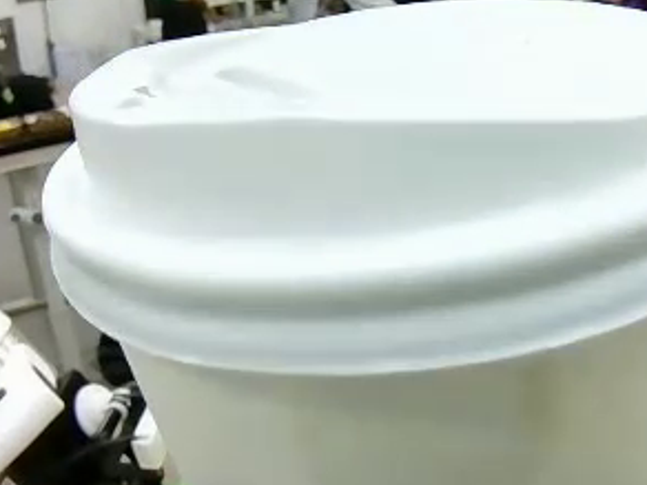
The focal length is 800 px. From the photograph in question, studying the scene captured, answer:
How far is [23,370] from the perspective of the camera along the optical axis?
0.49m

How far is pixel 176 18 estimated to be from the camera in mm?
4278

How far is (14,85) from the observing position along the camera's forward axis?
225.8 centimetres

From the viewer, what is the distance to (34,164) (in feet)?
6.36
